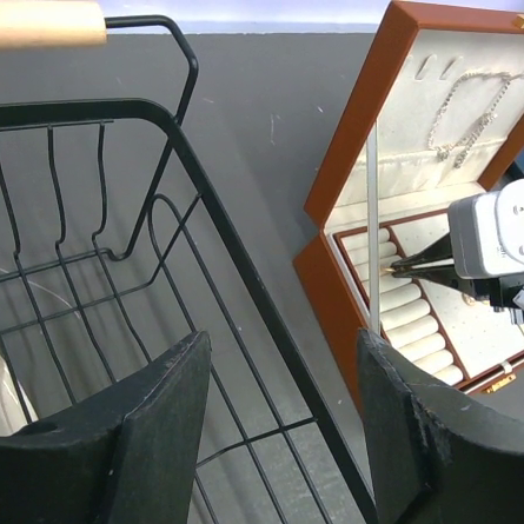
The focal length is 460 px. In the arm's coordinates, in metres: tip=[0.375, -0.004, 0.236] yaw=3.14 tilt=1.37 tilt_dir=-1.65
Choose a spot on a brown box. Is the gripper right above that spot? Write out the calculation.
Brown box: pixel (522, 61)
Where the gripper would land: (175, 443)
Error right in the picture ≈ 0.216 m
Error up in the picture ≈ 0.277 m
Picture right, in the arm's axes = (cos(yaw), sin(yaw)) = (cos(3.14), sin(3.14)) = (-1.000, 0.002)
Picture up, in the arm's axes = (-sin(yaw), cos(yaw)) = (-0.002, -1.000)
Move = error right · picture right + error up · picture up = 0.216 · (-1.000, 0.002) + 0.277 · (-0.002, -1.000) = (-0.217, -0.277) m
New position = tip + move = (0.375, -0.004) + (-0.217, -0.277) = (0.158, -0.281) m
Distance to move = √((-0.217)² + (-0.277)²) = 0.352 m
Lined up (within 0.02 m)? 0.352 ≥ 0.02, so no
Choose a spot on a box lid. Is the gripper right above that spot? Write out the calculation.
Box lid: pixel (445, 67)
Where the gripper would land: (175, 443)
Error right in the picture ≈ 0.137 m
Error up in the picture ≈ 0.238 m
Picture right, in the arm's axes = (cos(yaw), sin(yaw)) = (cos(3.14), sin(3.14)) = (-1.000, 0.002)
Picture up, in the arm's axes = (-sin(yaw), cos(yaw)) = (-0.002, -1.000)
Move = error right · picture right + error up · picture up = 0.137 · (-1.000, 0.002) + 0.238 · (-0.002, -1.000) = (-0.137, -0.238) m
New position = tip + move = (0.375, -0.004) + (-0.137, -0.238) = (0.238, -0.242) m
Distance to move = √((-0.137)² + (-0.238)²) = 0.275 m
Lined up (within 0.02 m)? 0.275 ≥ 0.02, so no
